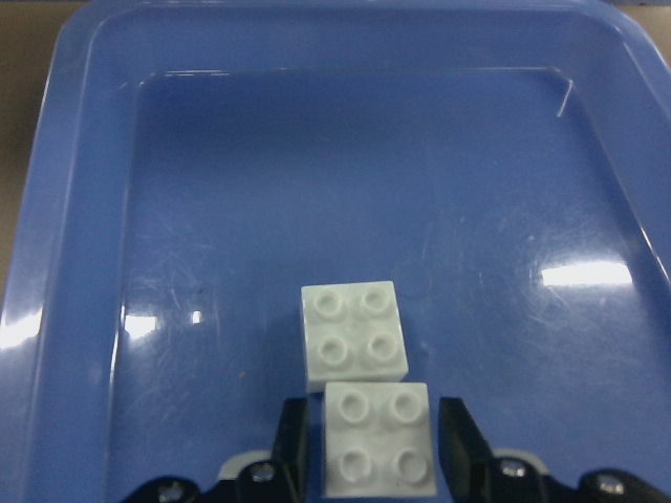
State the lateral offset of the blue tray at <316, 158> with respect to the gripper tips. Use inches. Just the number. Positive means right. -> -0.9
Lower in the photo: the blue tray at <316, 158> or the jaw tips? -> the jaw tips
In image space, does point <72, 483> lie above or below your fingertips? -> below
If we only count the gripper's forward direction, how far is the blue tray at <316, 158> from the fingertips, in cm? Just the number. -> 6.2
